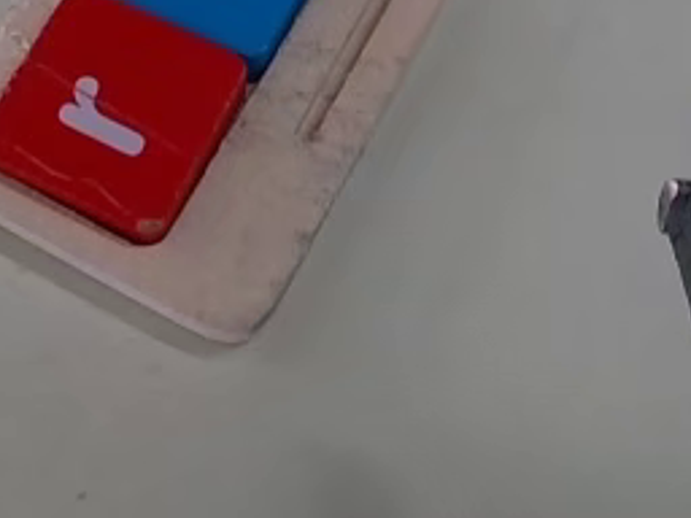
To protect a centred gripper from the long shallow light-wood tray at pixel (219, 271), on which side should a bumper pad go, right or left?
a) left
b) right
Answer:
a
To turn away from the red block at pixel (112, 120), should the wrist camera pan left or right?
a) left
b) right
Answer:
b
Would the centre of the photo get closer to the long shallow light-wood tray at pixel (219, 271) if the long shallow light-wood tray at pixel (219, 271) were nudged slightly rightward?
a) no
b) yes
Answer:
b
